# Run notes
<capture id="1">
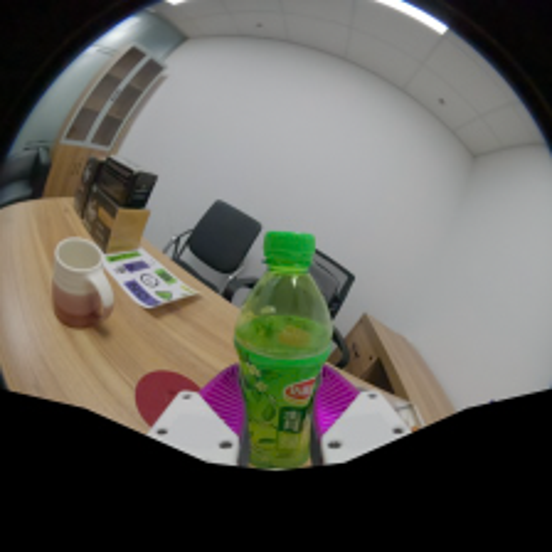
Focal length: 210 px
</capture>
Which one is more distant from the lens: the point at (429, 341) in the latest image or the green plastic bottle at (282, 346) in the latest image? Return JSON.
{"result": "point at (429, 341) in the latest image"}
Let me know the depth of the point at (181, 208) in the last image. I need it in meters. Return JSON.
{"result_m": 1.595}
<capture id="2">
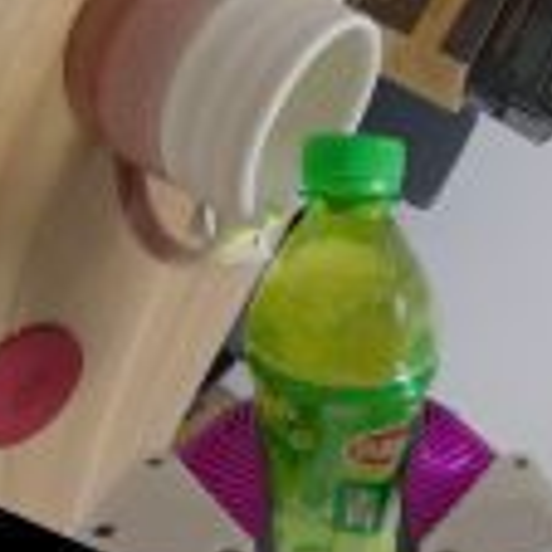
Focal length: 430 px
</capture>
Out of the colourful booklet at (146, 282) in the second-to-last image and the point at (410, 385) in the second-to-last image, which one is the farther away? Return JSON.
{"result": "point at (410, 385) in the second-to-last image"}
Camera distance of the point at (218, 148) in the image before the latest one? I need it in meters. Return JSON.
{"result_m": 1.461}
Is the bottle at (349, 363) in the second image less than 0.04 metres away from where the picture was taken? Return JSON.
{"result": false}
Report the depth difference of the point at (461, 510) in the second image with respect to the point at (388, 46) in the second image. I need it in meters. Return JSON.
{"result_m": -0.182}
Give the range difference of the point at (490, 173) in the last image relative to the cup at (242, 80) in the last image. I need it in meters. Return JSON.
{"result_m": 1.252}
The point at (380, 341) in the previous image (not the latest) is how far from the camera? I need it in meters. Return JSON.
{"result_m": 0.827}
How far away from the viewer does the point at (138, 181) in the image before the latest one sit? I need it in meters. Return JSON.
{"result_m": 0.290}
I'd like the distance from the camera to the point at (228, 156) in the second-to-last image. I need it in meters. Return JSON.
{"result_m": 1.465}
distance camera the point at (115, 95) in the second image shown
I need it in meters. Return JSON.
{"result_m": 0.109}
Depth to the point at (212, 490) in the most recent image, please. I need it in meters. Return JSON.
{"result_m": 0.092}
